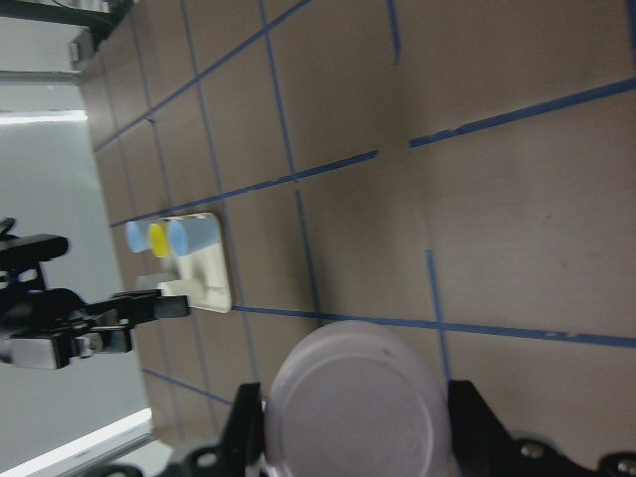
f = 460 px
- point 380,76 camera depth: 59.5 centimetres
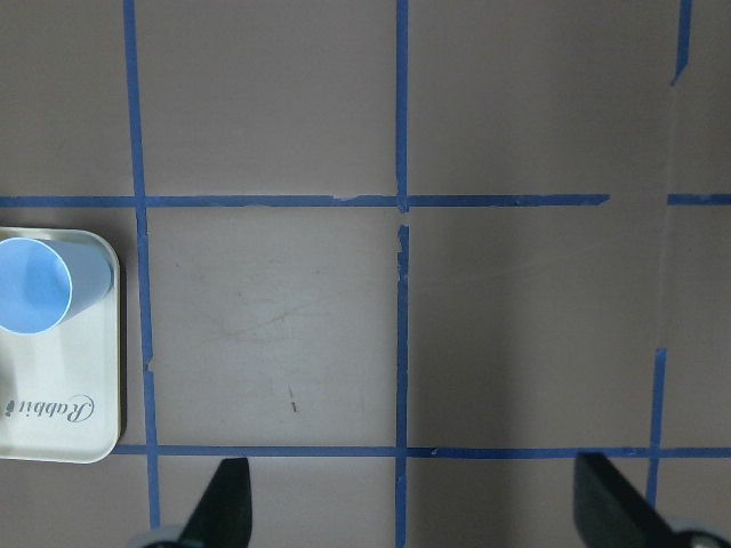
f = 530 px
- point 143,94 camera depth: 47.5 centimetres
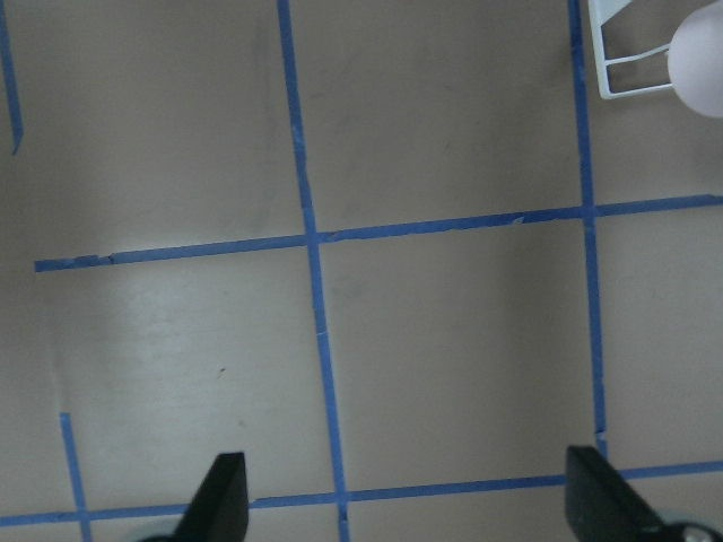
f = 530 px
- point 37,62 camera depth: 44.6 centimetres
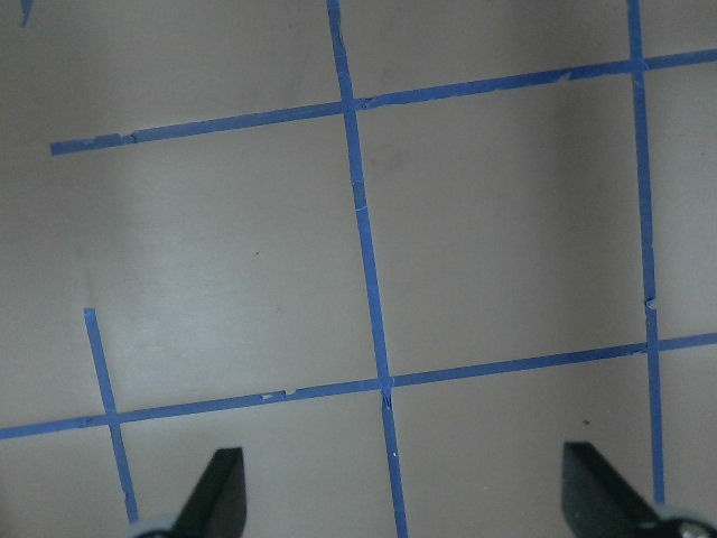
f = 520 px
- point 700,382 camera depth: 46.6 centimetres
